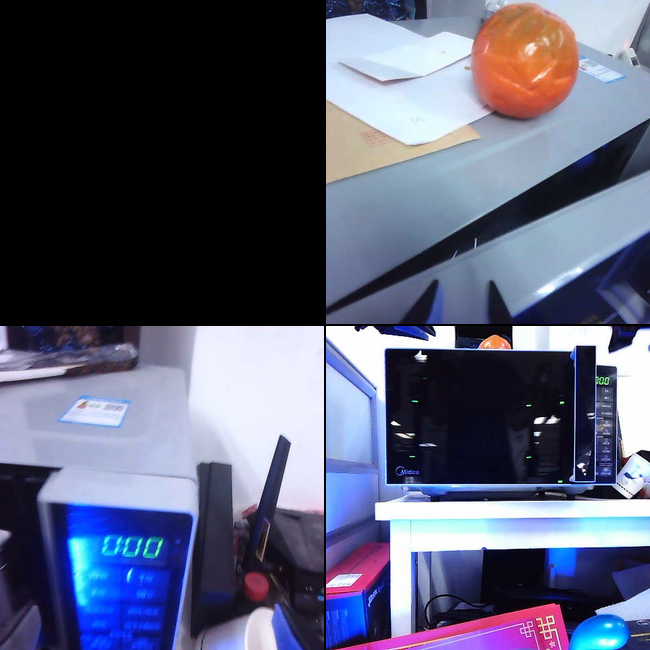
(1) How do the spot at pixel (x=214, y=424) and the upright antenna at (x=271, y=488) compare, which is closer to the camera?
Solution: upright antenna at (x=271, y=488)
(2) Does the spot at pixel (x=251, y=343) fall at a range of less than 0.8m from the camera?
Solution: yes
(3) What's the 3D distance the spot at pixel (x=152, y=565) to the upright antenna at (x=271, y=488), in metres?
Solution: 0.251
(4) How far back from the lens is the spot at pixel (x=152, y=565), in metres?
Solution: 0.182
(5) If I'm looking through this camera, how far away is the spot at pixel (x=264, y=527), in metres?
Solution: 0.400
(6) what depth is the spot at pixel (x=125, y=481) at
Answer in metres.
Solution: 0.184
